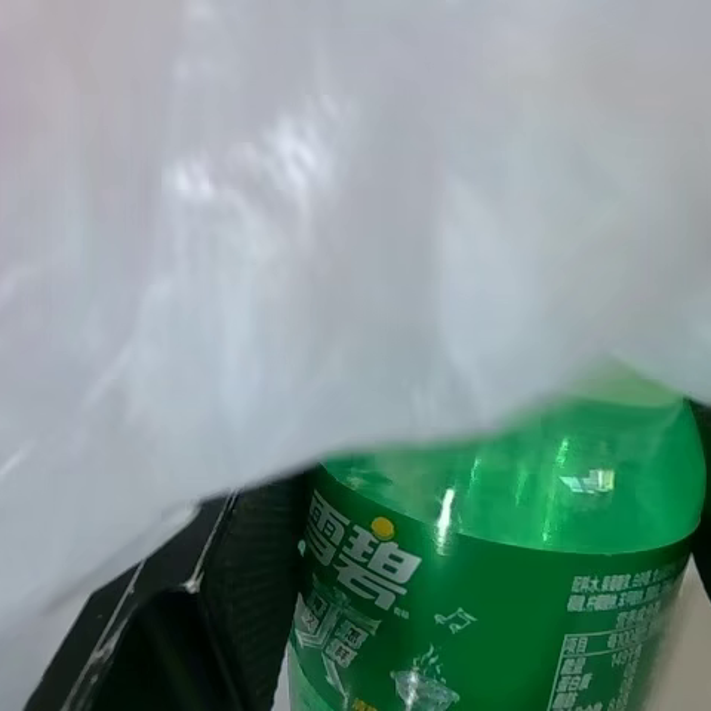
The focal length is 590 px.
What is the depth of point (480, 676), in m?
0.071
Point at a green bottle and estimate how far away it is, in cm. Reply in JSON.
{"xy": [499, 571], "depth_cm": 6.8}
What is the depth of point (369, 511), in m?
0.072
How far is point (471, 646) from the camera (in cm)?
7.1
